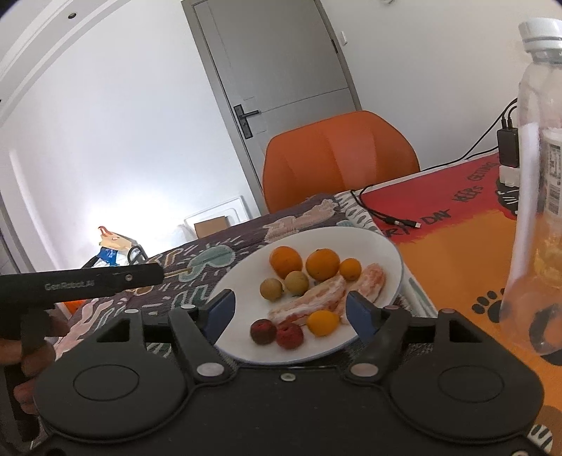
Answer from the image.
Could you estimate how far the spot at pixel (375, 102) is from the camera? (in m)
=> 1.34 m
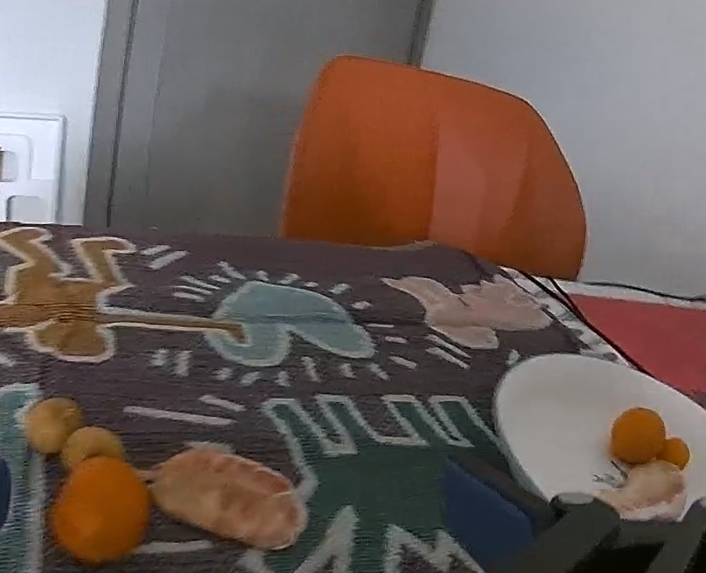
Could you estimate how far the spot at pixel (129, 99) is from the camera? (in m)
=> 1.57 m
